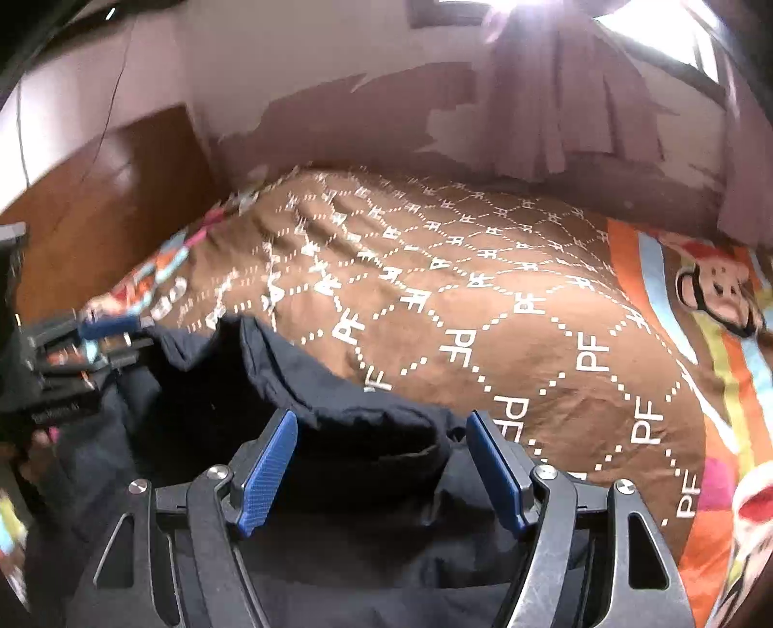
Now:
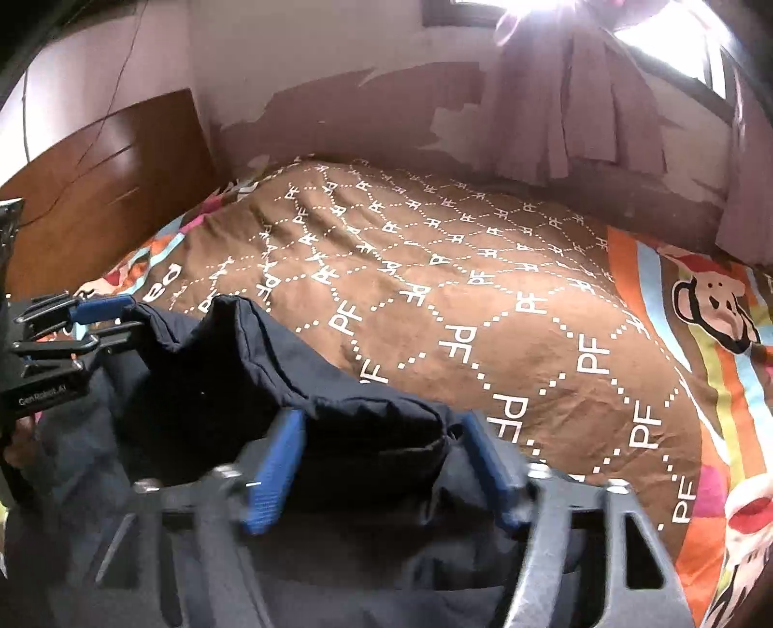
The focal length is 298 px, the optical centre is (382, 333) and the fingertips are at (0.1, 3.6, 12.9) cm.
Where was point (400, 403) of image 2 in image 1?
[394, 412]
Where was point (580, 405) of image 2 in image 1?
[580, 404]
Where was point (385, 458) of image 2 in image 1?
[384, 461]
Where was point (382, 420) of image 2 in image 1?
[379, 429]
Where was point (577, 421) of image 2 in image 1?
[577, 419]
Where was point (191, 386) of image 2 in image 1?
[198, 397]
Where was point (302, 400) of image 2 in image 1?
[306, 412]
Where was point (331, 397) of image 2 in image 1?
[332, 407]
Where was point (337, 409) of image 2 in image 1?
[337, 420]
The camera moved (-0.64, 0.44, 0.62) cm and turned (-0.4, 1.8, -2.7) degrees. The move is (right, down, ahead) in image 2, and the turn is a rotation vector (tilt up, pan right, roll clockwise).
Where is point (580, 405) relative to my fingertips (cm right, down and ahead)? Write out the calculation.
Same point in image 1: (580, 404)
Lens distortion: too large to triangulate
Estimated depth: about 16.1 cm
Right of the camera: about 13.2 cm
Down from the camera: about 4.8 cm
Offset = (right, down, depth) - fingertips = (13.2, 4.8, 16.1) - (0.1, 3.6, 12.9) = (13.1, 1.2, 3.2) cm
If I closed now, would that point be between the fingertips? no
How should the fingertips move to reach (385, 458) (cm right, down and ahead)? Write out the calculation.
Same point in image 1: (384, 461)
Lens distortion: small
With the camera's turn undone = (384, 461) rotated by (0.4, -1.8, 2.7) degrees = (369, 458)
Parallax in x = 369 - 385 = -16 px
Pixels from centre = 369 - 382 = -13 px
Depth = (focal length * move right - pixels from centre * move ahead) / parallax = (298 * (-0.64) - (-13) * 0.62) / (-16) = (-190.72 - (-8.06)) / (-16) = -182.66 / (-16) = 11.4 cm
Right of the camera: about 0.1 cm
Down from the camera: about 5.1 cm
Offset = (right, down, depth) - fingertips = (0.1, 5.1, 11.4) - (0.1, 3.6, 12.9) = (0.0, 1.5, -1.5) cm
If I closed now, would that point be between the fingertips? maybe
